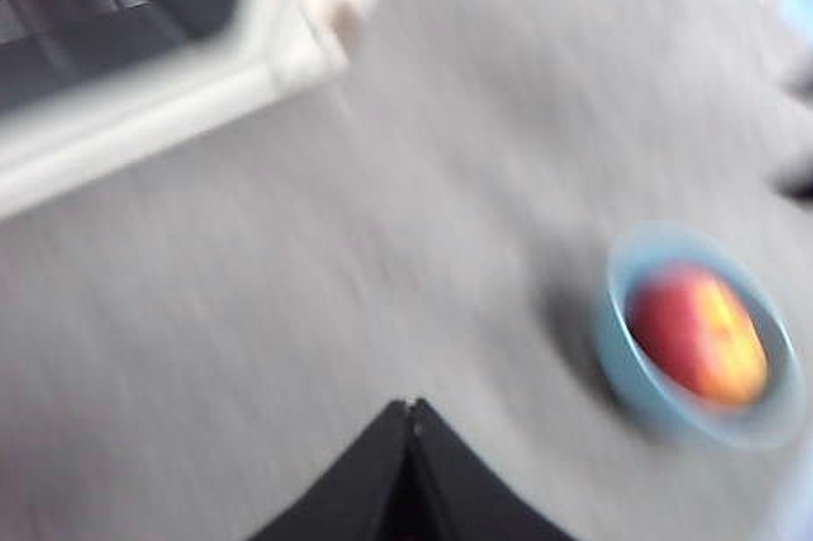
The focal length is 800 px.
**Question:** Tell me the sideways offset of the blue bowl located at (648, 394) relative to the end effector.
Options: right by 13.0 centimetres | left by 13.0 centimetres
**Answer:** right by 13.0 centimetres

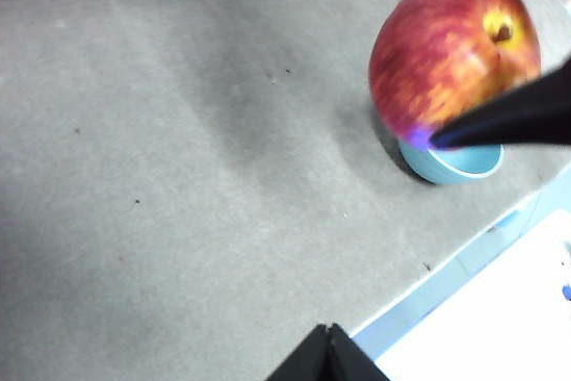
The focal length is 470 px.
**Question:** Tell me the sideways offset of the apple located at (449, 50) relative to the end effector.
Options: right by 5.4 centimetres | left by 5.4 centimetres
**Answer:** right by 5.4 centimetres

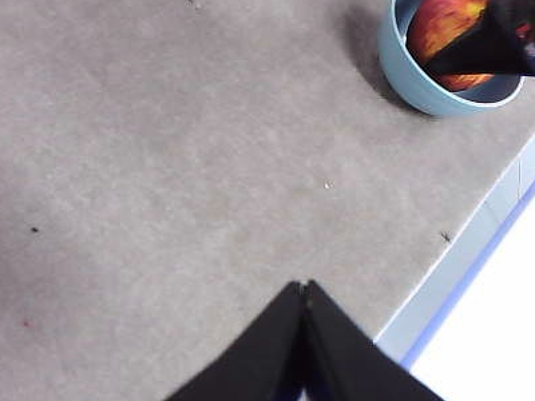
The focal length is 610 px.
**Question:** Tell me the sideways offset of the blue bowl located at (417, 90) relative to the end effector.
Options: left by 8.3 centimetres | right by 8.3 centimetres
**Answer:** right by 8.3 centimetres

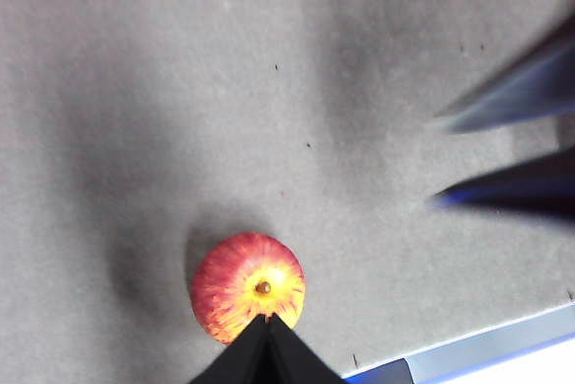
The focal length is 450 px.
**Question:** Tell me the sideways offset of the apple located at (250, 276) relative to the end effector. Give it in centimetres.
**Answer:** Left by 1.2 centimetres.

